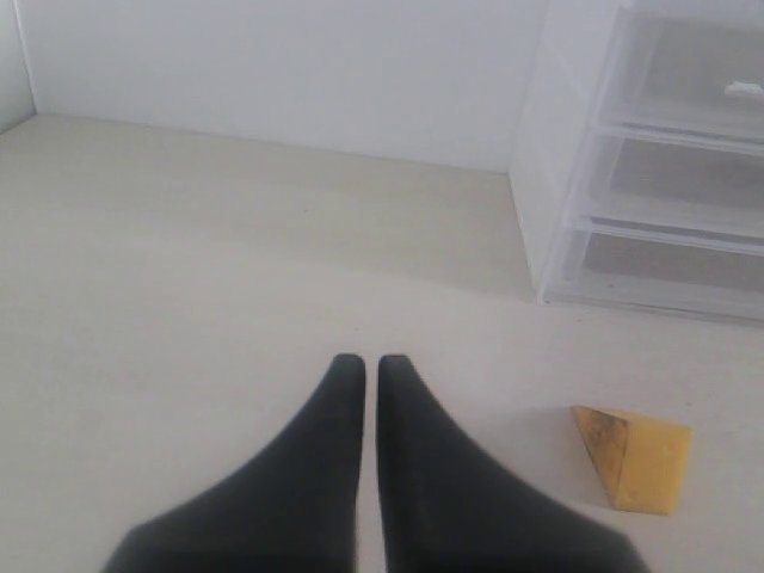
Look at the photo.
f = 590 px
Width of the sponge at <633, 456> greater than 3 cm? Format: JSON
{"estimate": true}
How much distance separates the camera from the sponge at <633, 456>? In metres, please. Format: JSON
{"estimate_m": 0.309}
